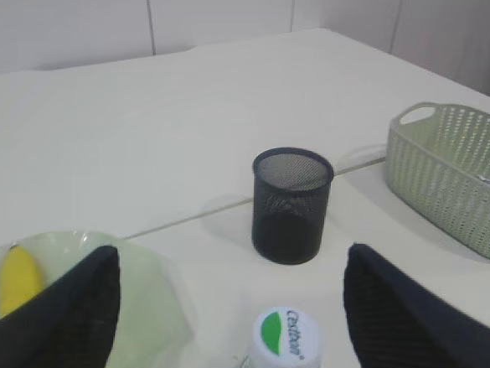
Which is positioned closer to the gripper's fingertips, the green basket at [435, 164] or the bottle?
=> the bottle
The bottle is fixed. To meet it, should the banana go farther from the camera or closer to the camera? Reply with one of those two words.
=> closer
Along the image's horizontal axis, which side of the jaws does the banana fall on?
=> left
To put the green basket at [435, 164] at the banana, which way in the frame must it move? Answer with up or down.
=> down
